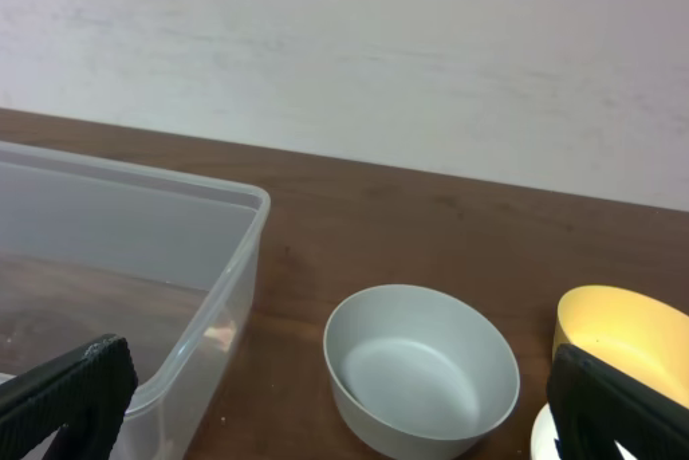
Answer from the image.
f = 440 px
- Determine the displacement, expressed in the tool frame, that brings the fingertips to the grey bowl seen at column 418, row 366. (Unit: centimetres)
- Right by 6.0 cm / down by 15.6 cm / forward by 16.7 cm
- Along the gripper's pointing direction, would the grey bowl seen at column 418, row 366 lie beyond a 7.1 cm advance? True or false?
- True
